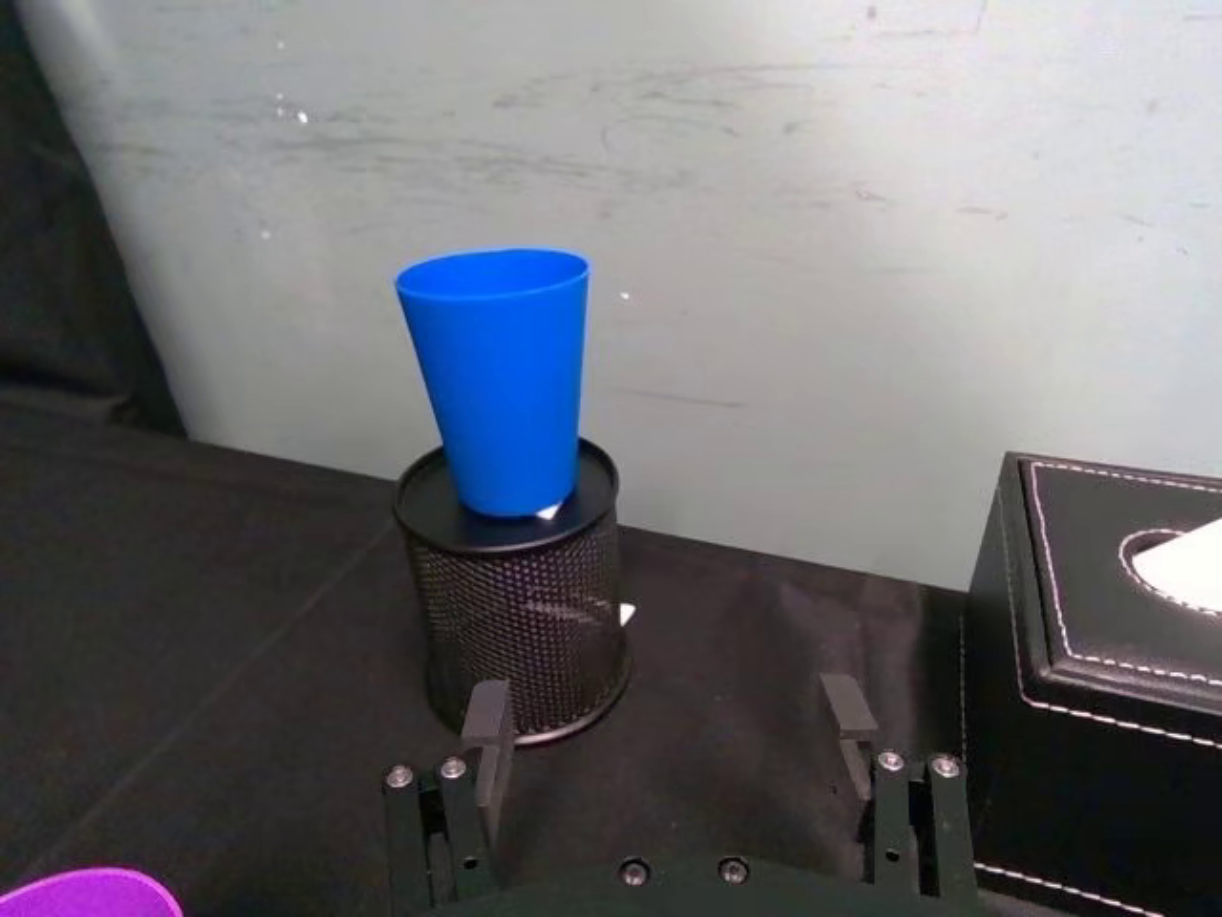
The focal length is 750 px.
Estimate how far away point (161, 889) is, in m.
0.167
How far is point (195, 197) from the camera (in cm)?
80.3
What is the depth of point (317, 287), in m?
0.793
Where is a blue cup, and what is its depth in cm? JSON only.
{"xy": [503, 379], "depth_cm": 23.4}
